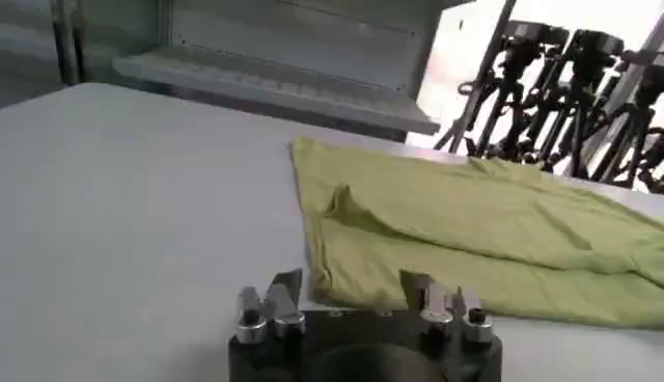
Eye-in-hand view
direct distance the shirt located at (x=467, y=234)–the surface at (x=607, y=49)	1164 mm
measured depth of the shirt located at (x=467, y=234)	341 mm
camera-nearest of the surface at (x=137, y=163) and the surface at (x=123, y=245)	The surface at (x=123, y=245)
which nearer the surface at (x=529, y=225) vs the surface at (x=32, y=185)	The surface at (x=32, y=185)
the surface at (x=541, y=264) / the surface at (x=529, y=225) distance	83 mm
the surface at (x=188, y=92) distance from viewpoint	1202 mm
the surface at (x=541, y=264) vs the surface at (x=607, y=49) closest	The surface at (x=541, y=264)
